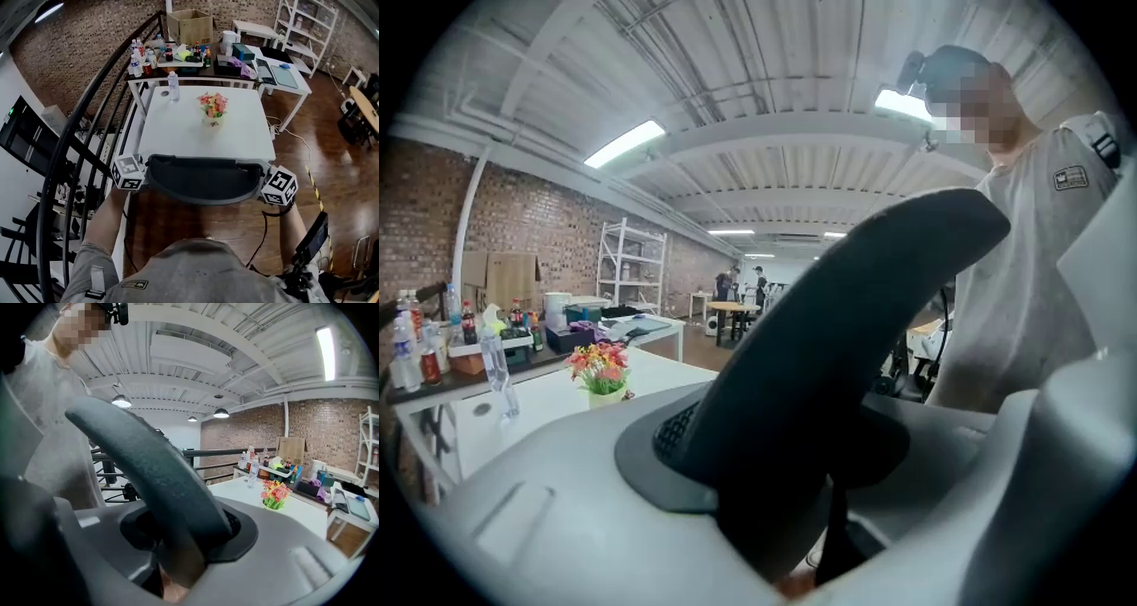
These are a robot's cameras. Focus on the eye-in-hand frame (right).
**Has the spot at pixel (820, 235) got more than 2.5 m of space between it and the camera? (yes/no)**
yes

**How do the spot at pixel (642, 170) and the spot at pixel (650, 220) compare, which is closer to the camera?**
The closer one is the spot at pixel (642, 170).

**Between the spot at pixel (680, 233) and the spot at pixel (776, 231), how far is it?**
It's about 2.50 m.

